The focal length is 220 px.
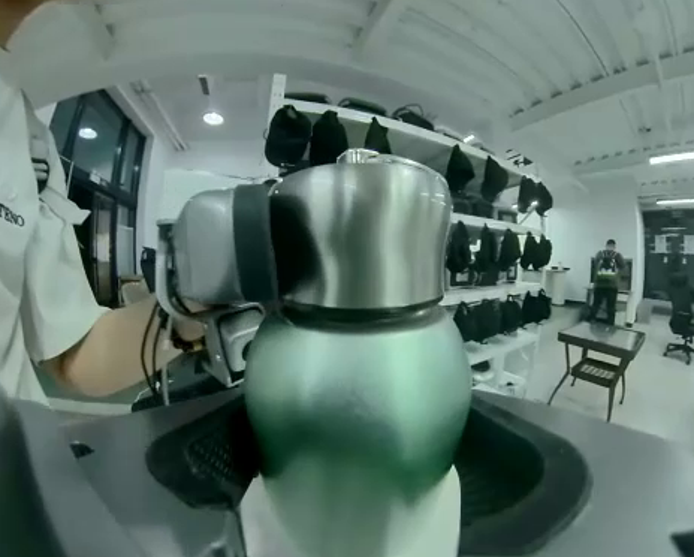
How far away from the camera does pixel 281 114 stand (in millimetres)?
727

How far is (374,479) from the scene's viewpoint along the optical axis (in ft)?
0.172

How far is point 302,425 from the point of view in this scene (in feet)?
0.179

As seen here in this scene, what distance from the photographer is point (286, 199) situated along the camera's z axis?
0.064 metres

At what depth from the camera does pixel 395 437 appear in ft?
0.170

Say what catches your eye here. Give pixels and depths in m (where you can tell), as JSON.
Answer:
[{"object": "green travel cup", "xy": [355, 391], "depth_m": 0.054}, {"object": "lid", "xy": [347, 234]}]

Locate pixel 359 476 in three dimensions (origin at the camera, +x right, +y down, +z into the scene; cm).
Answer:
(0.3, 5.7, 5.2)

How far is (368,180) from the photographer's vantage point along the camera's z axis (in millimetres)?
55

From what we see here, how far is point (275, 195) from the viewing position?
0.067m

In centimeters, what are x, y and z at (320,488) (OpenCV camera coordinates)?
(-0.9, 6.5, 5.4)

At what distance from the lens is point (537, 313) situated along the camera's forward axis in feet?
4.217
